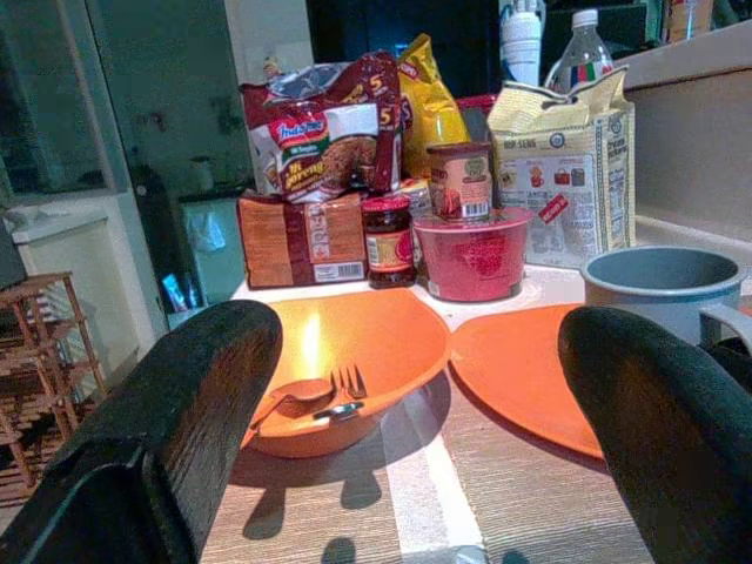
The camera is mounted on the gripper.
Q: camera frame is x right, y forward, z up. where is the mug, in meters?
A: (0.153, 0.240, -0.006)
